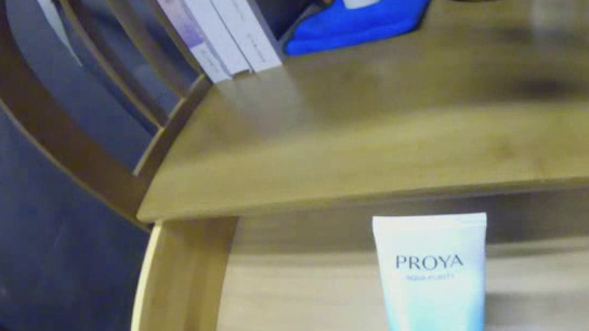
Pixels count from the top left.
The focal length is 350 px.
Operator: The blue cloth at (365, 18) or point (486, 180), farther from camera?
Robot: The blue cloth at (365, 18)
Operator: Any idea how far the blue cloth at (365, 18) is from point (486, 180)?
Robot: 23.8 centimetres
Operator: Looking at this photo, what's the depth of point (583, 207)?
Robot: 20.7 centimetres
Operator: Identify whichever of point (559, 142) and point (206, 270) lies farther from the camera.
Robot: Point (206, 270)
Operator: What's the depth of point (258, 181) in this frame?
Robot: 23.9 centimetres
